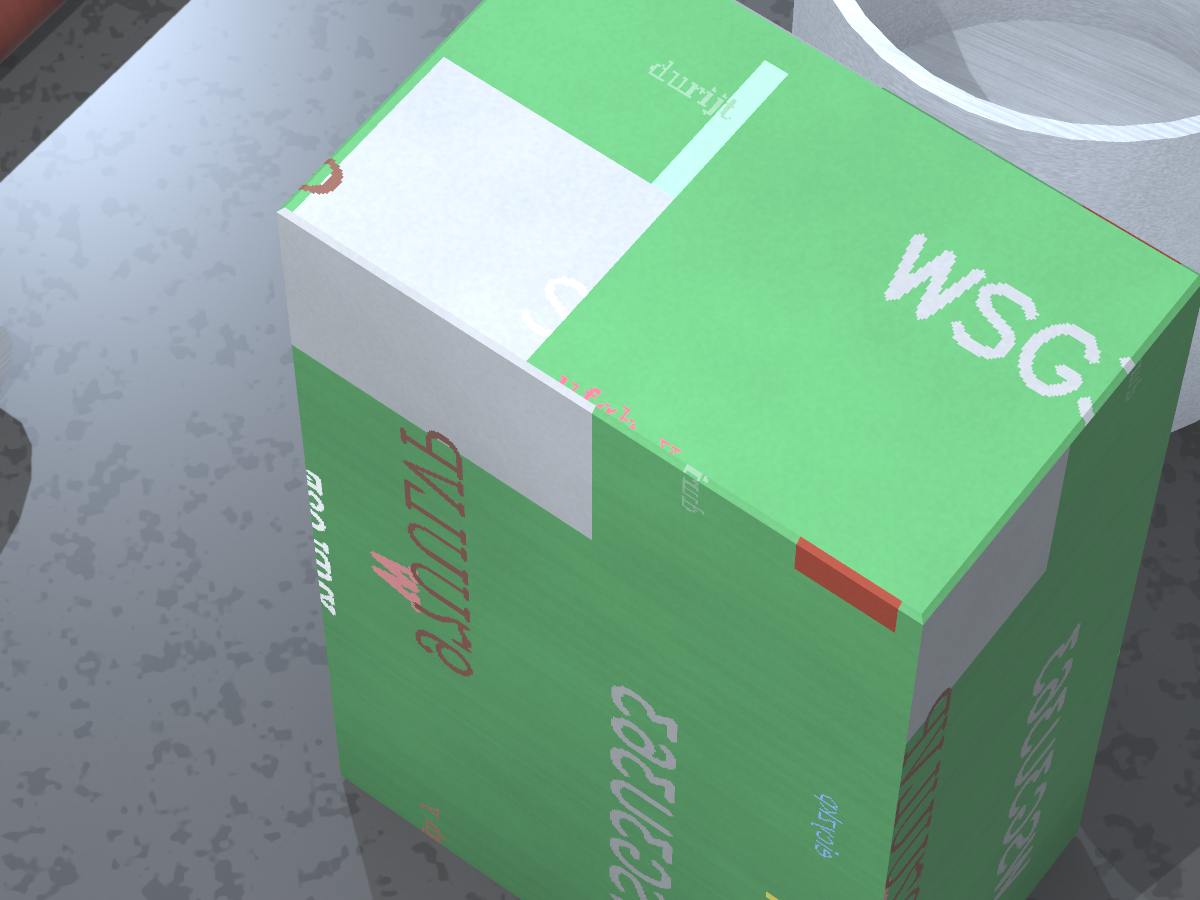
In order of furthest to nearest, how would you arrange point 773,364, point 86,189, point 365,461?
point 86,189 → point 365,461 → point 773,364

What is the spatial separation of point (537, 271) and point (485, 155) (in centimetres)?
1.9

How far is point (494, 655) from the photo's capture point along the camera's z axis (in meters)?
0.56

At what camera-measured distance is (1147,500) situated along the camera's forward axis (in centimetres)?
54.5

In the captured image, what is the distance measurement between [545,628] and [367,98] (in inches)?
7.45

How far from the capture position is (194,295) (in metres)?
0.69

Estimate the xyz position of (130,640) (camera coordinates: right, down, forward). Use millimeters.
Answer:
(-77, 31, 654)

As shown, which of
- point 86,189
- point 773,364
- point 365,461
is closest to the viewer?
point 773,364

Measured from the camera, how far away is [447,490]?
53.5 cm

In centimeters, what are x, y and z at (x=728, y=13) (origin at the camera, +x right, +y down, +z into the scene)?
(1.7, -5.7, 52.4)

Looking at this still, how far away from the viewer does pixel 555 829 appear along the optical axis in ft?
1.96

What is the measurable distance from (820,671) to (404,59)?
0.24 m

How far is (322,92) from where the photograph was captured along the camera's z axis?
2.338 feet

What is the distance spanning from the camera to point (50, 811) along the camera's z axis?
2.091 ft

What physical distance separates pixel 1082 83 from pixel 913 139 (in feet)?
0.67

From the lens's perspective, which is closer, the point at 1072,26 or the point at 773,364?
the point at 773,364

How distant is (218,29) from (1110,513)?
24.9cm

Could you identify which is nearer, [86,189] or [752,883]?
[752,883]

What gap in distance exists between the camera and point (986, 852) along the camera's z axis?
0.58 m

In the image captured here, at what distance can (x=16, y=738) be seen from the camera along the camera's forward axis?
0.64 metres

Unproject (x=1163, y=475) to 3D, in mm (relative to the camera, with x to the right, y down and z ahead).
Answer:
(94, 4, 671)

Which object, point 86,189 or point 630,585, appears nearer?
point 630,585

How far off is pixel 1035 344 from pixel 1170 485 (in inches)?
7.06
